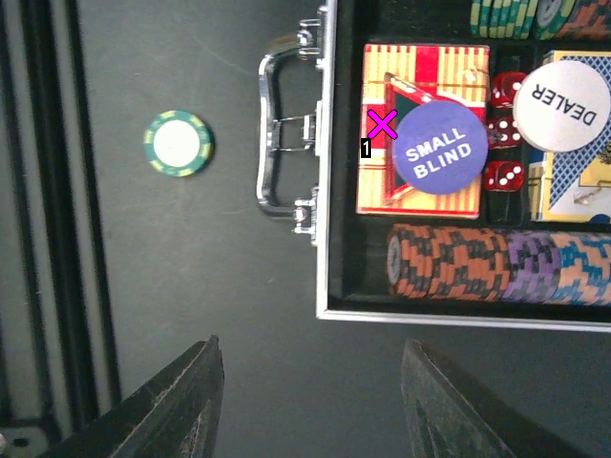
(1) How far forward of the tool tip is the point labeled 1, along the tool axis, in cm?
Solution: around 13.4 cm
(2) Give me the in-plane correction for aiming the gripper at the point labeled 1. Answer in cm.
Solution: 3.8 cm right and 3.5 cm up
